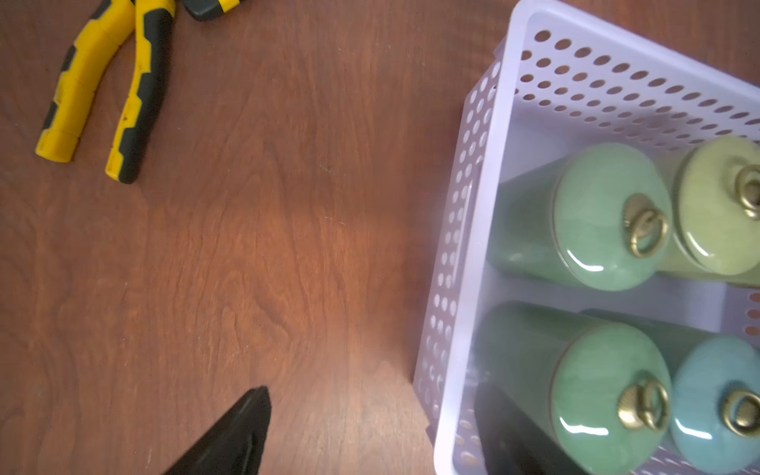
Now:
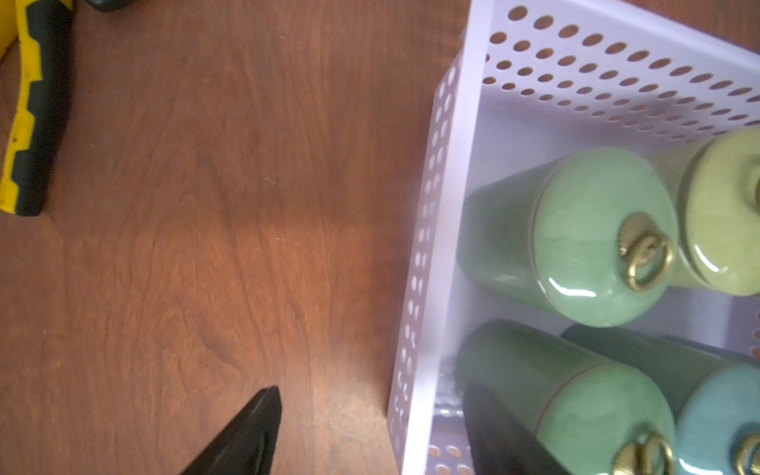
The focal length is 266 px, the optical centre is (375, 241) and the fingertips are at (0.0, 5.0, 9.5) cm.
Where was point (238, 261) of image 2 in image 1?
[292, 235]
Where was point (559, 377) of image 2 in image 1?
[569, 336]
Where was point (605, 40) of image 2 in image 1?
[612, 60]
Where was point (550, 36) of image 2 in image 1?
[567, 55]
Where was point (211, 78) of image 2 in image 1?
[280, 79]
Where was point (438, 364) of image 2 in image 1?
[473, 324]
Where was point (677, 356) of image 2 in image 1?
[674, 331]
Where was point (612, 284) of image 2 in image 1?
[619, 251]
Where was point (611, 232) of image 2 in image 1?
[617, 210]
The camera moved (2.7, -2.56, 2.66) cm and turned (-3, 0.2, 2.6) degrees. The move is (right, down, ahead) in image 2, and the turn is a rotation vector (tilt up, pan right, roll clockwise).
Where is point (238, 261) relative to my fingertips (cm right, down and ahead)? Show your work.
Same point in image 1: (292, 235)
Lens distortion: small
Corrected for the turn = (292, 235) rotated by (3, -0.2, -2.6) degrees = (290, 225)
Shift in x = 290 − 238 = 52 px
Pixels from centre = 290 − 375 = -85 px
Depth = (focal length × move right − pixels from centre × move ahead) / shift = (266 × 2.7 − (-85) × 2.66) / 52 = (718.2 − (-226.1)) / 52 = 944.3 / 52 = 18.2 cm
Right of the camera ≈ -9.3 cm
Down from the camera ≈ 1.2 cm
Offset = (right, down, depth) − fingertips = (-9.3, 1.2, 18.2) − (0.0, 5.0, 9.5) = (-9.3, -3.8, 8.7) cm
Between the fingers? no
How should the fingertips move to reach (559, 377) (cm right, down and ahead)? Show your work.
Same point in image 1: (569, 336)
Lens distortion: small
Corrected for the turn = (569, 336) rotated by (3, -0.2, -2.6) degrees = (568, 312)
Shift in y = 312 − 377 = -65 px
Pixels from centre = 312 − 241 = 71 px
Depth = (focal length × move down − pixels from centre × move ahead) / shift = (266 × (-2.56) − 71 × 2.66) / (-65) = (-680.96 − 188.86) / (-65) = -869.82 / (-65) = 13.4 cm
Right of the camera ≈ 9.3 cm
Down from the camera ≈ 6.4 cm
Offset = (right, down, depth) − fingertips = (9.3, 6.4, 13.4) − (0.0, 5.0, 9.5) = (9.3, 1.4, 3.9) cm
Between the fingers? no
